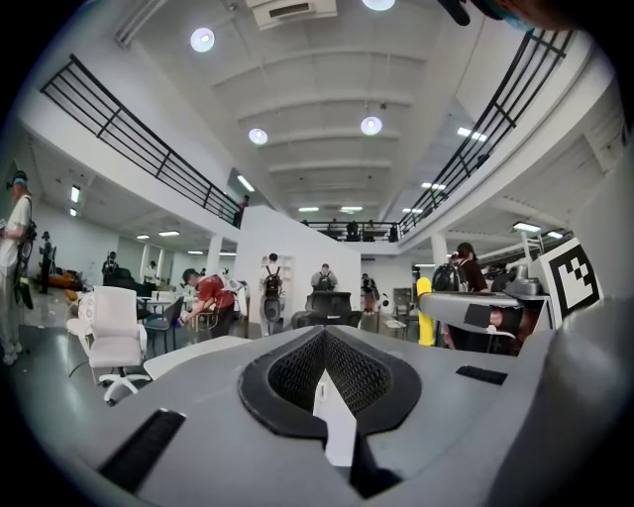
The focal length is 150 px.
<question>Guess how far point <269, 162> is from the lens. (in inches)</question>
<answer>214.1 in</answer>
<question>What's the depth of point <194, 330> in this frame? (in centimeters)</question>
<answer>242.0 cm</answer>
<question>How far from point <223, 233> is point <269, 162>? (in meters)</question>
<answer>3.542 m</answer>
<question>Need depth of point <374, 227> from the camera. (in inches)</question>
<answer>242.0 in</answer>
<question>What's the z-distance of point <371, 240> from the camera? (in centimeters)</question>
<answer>595.7 cm</answer>
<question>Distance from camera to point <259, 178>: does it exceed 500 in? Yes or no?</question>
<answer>no</answer>
